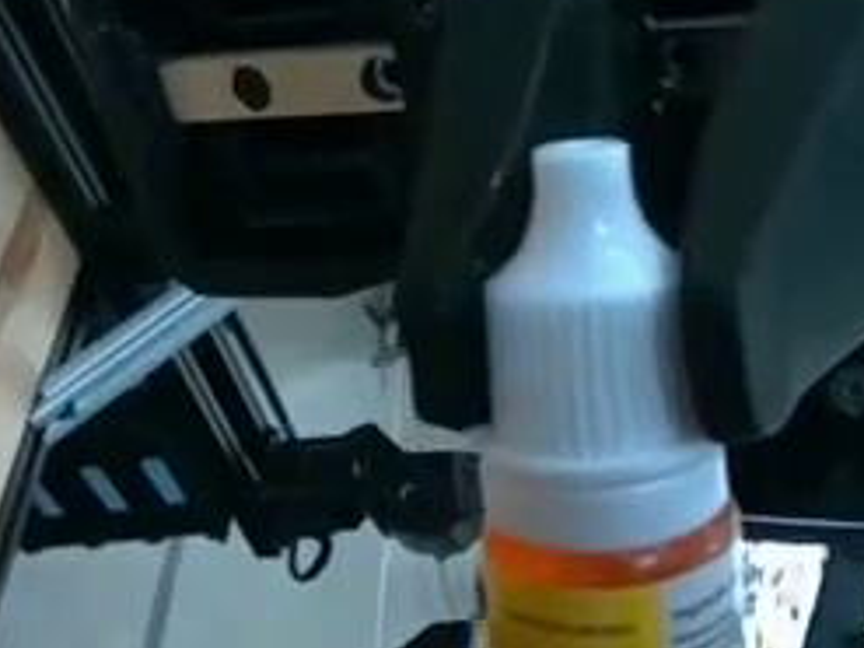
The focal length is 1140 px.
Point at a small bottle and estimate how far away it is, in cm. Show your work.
Position in the image: (610, 523)
Edges: (483, 495), (724, 479)
Apparent size = √((724 − 483)² + (495 − 479)²) = 242 px
Actual size ≈ 1.6 cm
Depth = focal length × actual size ÷ apparent size = 1140 × 1.6 ÷ 242 = 7.5 cm
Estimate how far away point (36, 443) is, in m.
0.528
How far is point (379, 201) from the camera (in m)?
0.170
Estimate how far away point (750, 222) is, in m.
0.071
